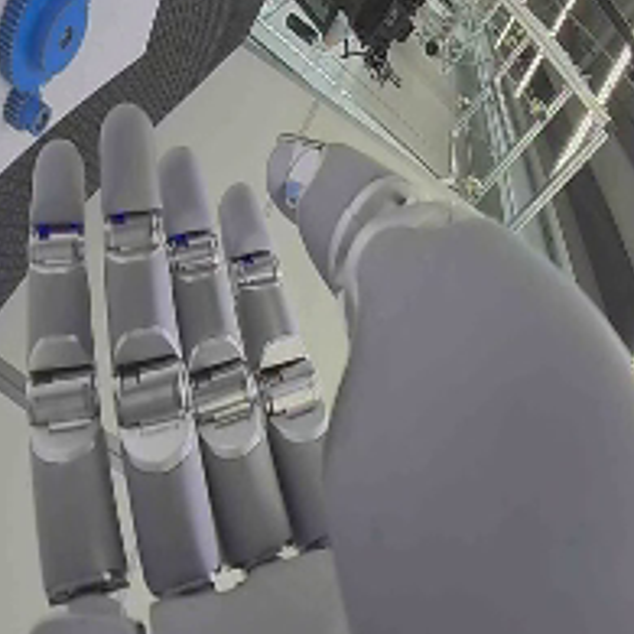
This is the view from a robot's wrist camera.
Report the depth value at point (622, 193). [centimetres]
270.8 centimetres, roughly.

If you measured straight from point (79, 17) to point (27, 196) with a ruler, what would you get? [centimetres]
I get 13.3 centimetres.

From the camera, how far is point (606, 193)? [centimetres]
Point (606, 193) sits about 292.0 centimetres away.

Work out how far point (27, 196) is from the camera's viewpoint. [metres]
Depth: 0.284 metres.

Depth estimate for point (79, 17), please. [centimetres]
Depth: 19.8 centimetres.

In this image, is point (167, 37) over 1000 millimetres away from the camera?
No.

